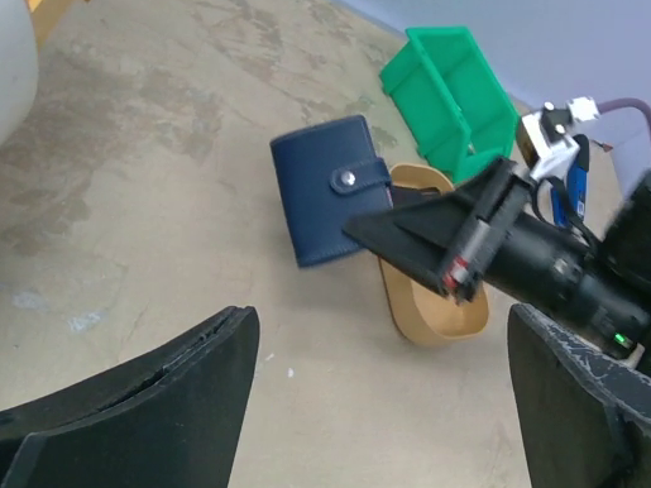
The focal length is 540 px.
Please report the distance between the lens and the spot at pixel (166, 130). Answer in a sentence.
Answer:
I'd estimate 0.491 m.
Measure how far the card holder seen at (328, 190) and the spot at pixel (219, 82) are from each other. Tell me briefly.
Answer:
Looks like 0.213 m.
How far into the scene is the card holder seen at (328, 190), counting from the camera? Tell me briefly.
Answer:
Maybe 0.395 m.
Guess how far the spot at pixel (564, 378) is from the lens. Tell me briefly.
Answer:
About 0.093 m from the camera.
